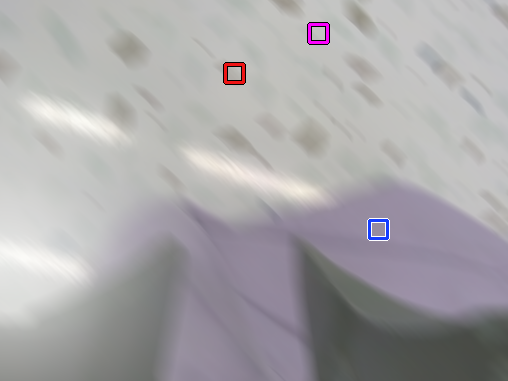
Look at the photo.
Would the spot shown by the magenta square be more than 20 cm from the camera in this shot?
Yes.
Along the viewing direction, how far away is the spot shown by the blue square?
Approximately 26.8 cm.
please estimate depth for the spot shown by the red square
Approximately 23.4 cm.
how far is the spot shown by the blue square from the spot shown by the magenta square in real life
Approximately 16.1 cm.
